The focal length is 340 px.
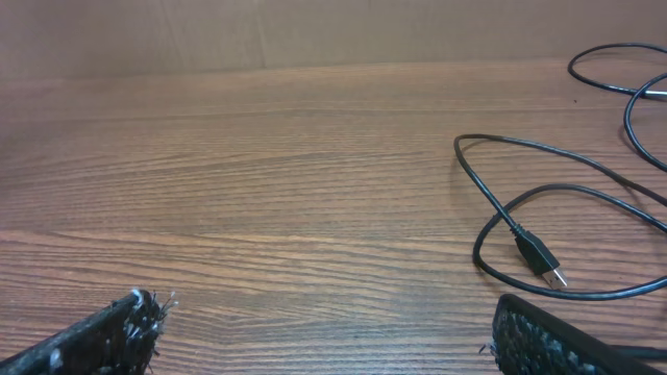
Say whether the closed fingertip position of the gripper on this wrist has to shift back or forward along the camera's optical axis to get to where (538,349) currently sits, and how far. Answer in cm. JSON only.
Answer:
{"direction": "back", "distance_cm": 1.9}

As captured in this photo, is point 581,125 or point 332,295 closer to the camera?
point 332,295

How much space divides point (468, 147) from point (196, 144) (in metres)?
0.313

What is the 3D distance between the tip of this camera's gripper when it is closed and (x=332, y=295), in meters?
0.150

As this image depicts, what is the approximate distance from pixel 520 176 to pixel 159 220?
340 millimetres

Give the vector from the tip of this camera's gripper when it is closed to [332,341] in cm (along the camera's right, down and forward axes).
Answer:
(0.2, 6.4, 11.9)

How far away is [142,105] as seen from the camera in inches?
19.82

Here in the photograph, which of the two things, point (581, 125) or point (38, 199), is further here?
point (581, 125)

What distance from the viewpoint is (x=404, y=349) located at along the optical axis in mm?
207

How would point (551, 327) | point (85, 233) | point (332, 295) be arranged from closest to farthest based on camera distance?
point (551, 327) → point (332, 295) → point (85, 233)

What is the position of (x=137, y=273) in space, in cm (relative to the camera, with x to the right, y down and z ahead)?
(-15.4, 7.0, 26.7)

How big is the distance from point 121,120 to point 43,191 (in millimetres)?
151

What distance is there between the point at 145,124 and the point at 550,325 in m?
0.502

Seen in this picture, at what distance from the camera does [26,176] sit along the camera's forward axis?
0.382 meters

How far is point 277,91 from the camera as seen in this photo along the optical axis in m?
0.506

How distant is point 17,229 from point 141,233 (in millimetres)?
128

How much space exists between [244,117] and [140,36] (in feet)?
0.946

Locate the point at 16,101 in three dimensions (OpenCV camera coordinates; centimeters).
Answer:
(-51.9, -14.0, 55.4)

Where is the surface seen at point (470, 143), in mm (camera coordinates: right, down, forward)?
(152, -46, 365)

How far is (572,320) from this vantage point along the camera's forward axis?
0.211 metres

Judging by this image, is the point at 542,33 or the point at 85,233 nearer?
the point at 85,233

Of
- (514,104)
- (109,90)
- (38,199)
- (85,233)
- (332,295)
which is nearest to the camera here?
(332,295)

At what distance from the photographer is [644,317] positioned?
20.9cm

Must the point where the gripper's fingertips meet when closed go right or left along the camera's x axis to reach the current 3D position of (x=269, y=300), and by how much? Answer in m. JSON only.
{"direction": "left", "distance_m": 0.043}

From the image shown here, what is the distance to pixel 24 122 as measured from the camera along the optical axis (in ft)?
1.616

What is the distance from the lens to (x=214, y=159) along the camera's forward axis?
380mm

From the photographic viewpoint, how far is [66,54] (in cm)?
60.1
